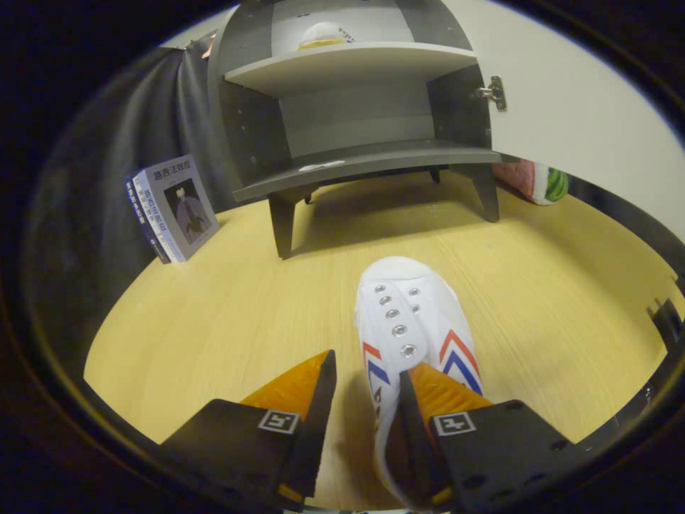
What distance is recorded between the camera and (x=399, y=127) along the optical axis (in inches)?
17.35

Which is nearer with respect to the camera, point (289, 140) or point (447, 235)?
point (447, 235)

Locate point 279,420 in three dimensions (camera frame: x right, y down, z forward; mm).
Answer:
(-27, 69, 64)

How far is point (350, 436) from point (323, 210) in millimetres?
431

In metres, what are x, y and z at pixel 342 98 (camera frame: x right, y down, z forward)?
(-0.016, -0.395, 0.398)

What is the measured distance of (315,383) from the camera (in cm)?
10.5

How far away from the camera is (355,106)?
41.1 centimetres

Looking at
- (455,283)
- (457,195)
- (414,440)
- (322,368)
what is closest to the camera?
(414,440)

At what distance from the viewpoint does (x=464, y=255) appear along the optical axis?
0.852 feet

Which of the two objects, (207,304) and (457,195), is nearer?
(207,304)

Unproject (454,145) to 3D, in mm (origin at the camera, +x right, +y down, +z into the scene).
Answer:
(169, -209, 302)

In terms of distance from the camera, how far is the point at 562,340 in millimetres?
127

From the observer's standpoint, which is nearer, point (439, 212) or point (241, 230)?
point (439, 212)

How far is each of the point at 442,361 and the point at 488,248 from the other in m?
0.21

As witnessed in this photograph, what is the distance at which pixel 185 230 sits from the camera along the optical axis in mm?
433

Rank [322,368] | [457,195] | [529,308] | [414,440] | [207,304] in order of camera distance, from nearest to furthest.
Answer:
[414,440] < [322,368] < [529,308] < [207,304] < [457,195]

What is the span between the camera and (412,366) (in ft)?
0.38

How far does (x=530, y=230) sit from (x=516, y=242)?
0.05m

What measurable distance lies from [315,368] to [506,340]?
161 millimetres

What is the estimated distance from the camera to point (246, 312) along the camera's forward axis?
266 mm

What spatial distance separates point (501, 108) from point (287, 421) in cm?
36.5

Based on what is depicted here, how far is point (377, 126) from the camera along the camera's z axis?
44.2cm

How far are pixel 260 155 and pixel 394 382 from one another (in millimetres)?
356
